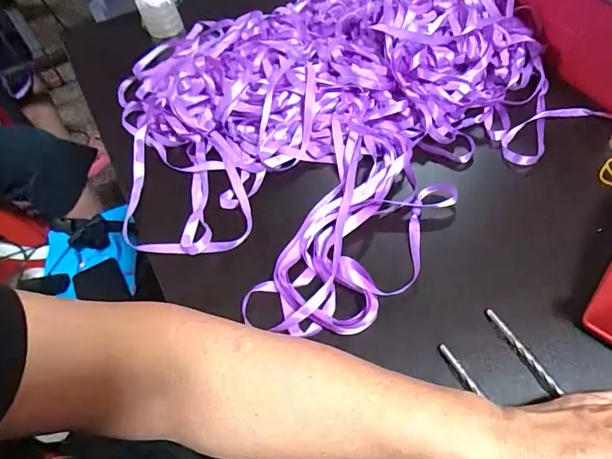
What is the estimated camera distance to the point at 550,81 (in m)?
0.490

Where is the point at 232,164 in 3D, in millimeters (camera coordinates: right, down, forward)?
(-76, -71, 462)

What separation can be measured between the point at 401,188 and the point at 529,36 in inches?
10.66

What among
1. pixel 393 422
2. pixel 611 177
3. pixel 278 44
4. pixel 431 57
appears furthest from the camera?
pixel 278 44

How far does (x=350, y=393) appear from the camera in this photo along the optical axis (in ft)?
0.870

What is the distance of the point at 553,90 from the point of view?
0.490 meters

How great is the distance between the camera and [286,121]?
1.528 ft

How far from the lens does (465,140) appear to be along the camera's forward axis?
442 mm

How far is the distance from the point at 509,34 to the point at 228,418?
493 millimetres

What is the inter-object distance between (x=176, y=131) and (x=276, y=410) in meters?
0.332

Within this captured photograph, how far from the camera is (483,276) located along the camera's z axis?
0.538m

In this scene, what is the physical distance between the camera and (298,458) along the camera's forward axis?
279mm

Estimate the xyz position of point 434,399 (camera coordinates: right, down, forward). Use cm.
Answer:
(8.1, 10.5, 26.3)

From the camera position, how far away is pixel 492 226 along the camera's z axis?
496mm

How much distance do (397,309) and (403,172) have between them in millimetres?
248

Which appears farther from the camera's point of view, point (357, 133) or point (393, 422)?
point (357, 133)

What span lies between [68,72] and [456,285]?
2196mm

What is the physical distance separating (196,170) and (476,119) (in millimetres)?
316

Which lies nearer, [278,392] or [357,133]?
[278,392]

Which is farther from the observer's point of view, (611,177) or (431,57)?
(431,57)

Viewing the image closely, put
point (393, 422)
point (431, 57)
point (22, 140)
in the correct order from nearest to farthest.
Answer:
point (393, 422) → point (431, 57) → point (22, 140)

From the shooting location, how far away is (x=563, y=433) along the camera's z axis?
0.796 feet

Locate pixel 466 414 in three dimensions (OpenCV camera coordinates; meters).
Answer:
(0.098, 0.112, 0.256)
